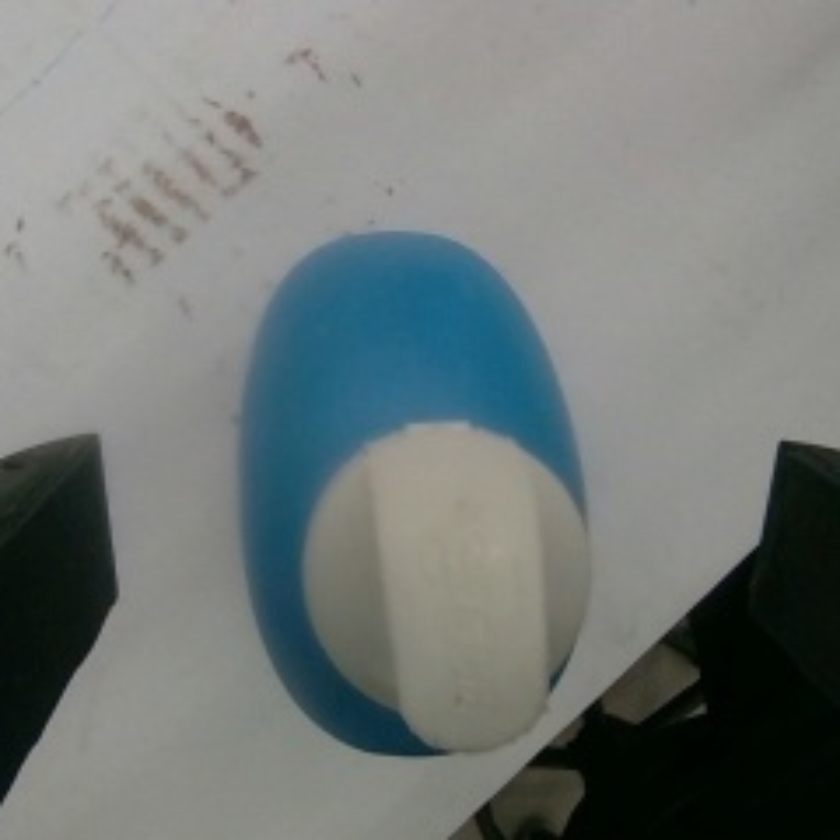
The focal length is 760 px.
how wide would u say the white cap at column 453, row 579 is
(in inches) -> 1.2 in
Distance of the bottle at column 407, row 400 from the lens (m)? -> 0.095 m
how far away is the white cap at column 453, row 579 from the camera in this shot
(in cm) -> 7.6 cm
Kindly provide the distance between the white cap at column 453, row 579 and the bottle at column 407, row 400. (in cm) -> 2.7 cm
